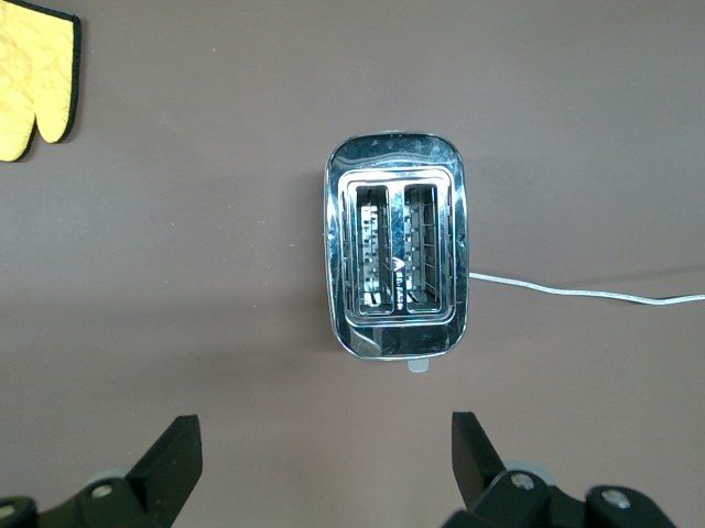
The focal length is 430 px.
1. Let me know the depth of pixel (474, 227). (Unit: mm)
Close to 635 mm.
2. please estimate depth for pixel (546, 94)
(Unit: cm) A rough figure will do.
The camera is 62 cm from pixel (546, 94).
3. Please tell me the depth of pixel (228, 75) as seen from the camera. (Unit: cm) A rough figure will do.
About 62 cm.
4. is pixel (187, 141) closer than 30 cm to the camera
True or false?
False
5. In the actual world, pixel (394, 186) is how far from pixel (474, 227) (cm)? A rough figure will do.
I get 23 cm.
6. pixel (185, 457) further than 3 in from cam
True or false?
True
